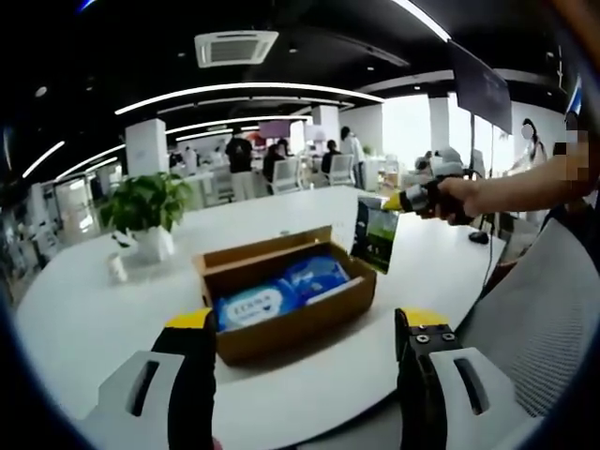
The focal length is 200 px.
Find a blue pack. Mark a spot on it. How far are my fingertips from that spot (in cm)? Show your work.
Where the fingertips would meet: pixel (302, 300), depth ≈ 12.4 cm
Blue pack: pixel (315, 276), depth ≈ 38.4 cm
Forward = object depth − fingertip depth = 38.4 − 12.4 = 26.0 cm
Right of the fingertips ≈ 2.0 cm
Down from the fingertips ≈ 5.4 cm
Total distance = √(forward² + right² + down²) = √(26.0² + 2.0² + 5.4²) = 26.6 cm
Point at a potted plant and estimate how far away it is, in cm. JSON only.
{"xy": [144, 208], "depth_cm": 44.4}
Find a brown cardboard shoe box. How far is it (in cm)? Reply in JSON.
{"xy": [232, 271], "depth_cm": 36.0}
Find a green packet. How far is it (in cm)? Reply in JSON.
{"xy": [376, 225], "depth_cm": 38.2}
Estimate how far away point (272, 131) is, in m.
3.302
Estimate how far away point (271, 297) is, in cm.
35.8
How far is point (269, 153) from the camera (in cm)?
292.7
